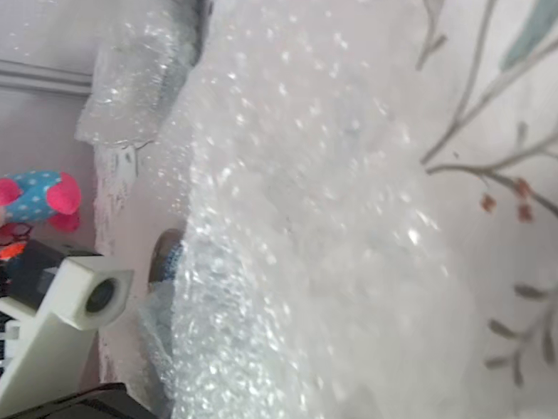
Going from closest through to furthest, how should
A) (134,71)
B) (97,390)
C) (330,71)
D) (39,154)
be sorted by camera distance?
(330,71)
(97,390)
(134,71)
(39,154)

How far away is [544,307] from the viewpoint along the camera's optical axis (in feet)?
0.29

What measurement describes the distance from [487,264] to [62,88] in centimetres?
92.0

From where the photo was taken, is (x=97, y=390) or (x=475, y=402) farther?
(x=97, y=390)

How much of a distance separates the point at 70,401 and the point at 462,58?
10.34 inches

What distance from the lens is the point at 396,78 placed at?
13.5 cm

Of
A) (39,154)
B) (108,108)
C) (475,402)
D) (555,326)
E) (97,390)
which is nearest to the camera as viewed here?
(555,326)

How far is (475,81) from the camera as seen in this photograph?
0.11 m

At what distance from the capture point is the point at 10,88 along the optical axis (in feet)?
2.97

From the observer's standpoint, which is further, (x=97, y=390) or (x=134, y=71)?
(x=134, y=71)

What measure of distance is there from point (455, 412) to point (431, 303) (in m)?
0.03

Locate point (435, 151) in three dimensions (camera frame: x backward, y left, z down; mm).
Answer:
(-119, -41, -14)

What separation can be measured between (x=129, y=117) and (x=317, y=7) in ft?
0.74

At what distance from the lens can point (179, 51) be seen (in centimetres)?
31.0

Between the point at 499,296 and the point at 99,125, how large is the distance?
0.34 m

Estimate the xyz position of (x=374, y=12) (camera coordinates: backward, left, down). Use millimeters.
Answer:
(-146, -30, -57)

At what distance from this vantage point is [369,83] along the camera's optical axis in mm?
147

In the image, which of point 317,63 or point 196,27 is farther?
point 196,27

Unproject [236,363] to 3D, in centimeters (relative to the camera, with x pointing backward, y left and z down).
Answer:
(-21.5, 1.5, 6.0)

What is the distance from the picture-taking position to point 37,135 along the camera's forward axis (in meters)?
0.91

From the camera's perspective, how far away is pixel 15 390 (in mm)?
280

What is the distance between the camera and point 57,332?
0.28 meters
